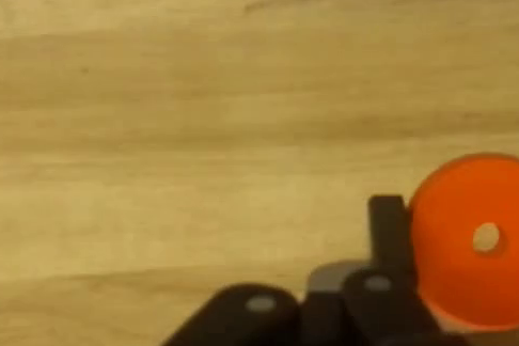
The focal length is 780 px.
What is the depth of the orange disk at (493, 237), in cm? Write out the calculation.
True span ~ 3.8 cm
Edges: (493, 154), (493, 331)
Apparent span = 331 - 154 = 177 px
Distance from the camera = focal length * true span / apparent span = 780 * 3.8 / 177 = 16.7 cm
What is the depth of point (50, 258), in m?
0.247
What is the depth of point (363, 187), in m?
0.244
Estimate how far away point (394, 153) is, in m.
0.242
